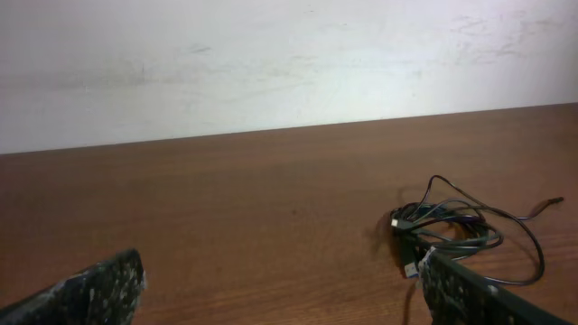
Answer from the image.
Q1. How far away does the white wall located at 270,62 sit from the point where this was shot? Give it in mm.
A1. 573

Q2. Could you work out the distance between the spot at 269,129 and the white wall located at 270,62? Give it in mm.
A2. 140

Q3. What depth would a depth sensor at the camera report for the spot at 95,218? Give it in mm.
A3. 390

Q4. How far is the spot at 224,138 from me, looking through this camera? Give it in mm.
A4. 604

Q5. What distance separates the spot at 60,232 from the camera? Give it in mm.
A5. 369

